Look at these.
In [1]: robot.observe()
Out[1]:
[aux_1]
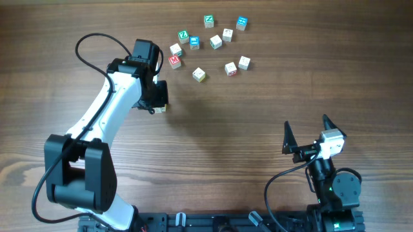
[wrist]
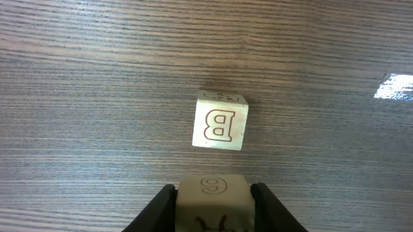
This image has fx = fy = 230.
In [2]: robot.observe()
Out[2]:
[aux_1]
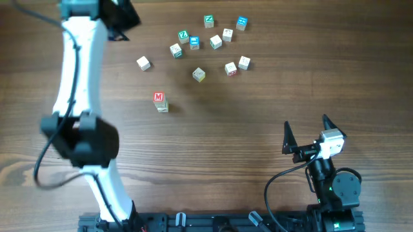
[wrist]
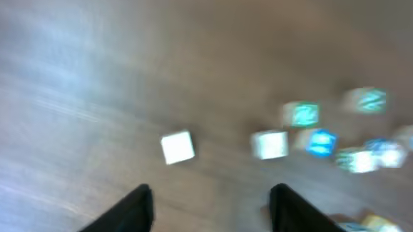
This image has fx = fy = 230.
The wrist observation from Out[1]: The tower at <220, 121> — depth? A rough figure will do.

13 cm.

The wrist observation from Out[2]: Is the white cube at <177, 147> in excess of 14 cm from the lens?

Yes.

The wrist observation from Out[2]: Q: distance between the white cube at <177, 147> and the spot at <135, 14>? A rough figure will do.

18 cm.

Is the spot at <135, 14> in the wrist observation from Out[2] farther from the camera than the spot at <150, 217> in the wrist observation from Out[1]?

Yes.

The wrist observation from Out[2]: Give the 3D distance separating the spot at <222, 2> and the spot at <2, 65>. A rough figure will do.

28 cm.

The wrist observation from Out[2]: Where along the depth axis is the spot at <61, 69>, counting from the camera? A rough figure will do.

28 cm.

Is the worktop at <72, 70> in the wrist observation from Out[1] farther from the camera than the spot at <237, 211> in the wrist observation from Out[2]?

No.

